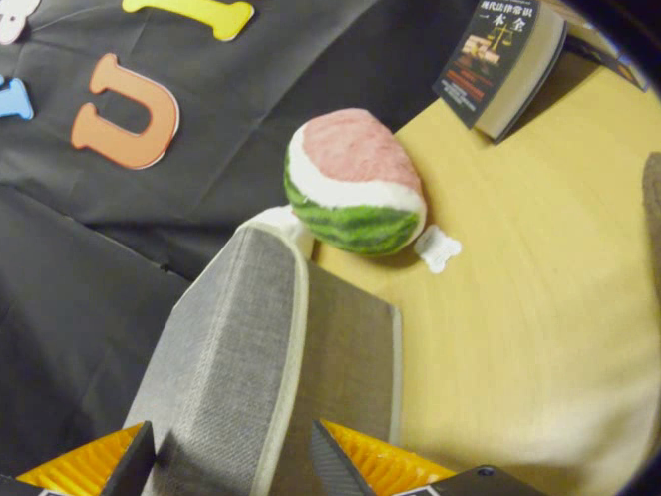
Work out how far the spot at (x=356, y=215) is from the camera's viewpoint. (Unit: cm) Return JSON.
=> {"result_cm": 31.8}
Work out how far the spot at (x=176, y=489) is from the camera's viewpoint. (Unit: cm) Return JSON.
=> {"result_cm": 8.8}
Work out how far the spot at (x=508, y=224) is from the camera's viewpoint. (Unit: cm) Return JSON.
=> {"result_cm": 27.3}
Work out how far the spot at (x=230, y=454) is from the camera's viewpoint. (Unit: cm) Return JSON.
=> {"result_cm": 11.2}
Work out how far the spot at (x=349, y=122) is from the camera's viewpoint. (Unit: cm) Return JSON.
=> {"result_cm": 40.0}
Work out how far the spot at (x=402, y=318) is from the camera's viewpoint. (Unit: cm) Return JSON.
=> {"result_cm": 31.5}
